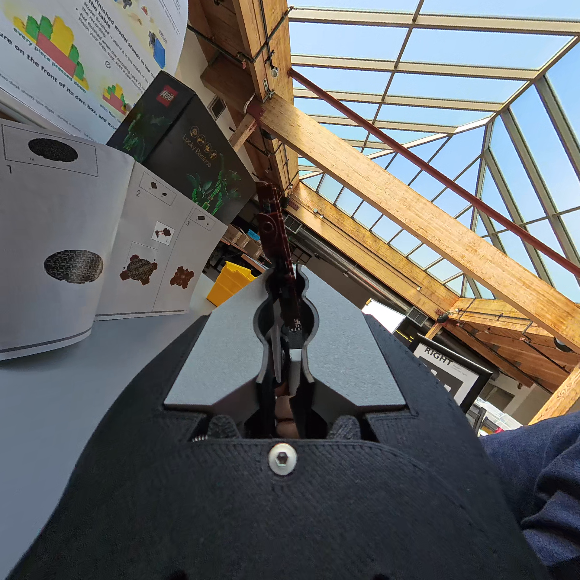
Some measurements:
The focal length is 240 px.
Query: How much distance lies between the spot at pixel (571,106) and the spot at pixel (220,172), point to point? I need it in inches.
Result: Best guess: 264.9 in.
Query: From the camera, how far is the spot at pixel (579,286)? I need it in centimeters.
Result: Maybe 479.4 cm.
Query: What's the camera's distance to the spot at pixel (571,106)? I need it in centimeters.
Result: Estimated at 406.7 cm.
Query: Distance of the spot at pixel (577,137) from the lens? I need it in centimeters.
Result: Maybe 415.6 cm.
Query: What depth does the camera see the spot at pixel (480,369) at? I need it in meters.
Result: Estimated at 0.758 m.
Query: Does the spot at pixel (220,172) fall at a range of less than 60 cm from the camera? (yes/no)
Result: Yes
